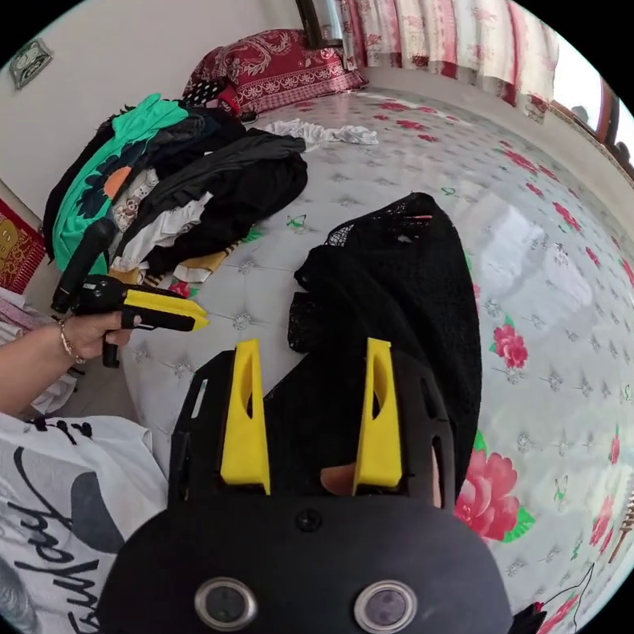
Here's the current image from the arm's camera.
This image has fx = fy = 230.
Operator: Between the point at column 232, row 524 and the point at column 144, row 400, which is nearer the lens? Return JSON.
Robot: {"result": "point at column 232, row 524"}
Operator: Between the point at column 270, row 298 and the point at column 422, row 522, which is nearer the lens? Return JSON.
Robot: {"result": "point at column 422, row 522"}
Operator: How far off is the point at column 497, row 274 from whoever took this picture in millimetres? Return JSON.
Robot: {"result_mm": 410}
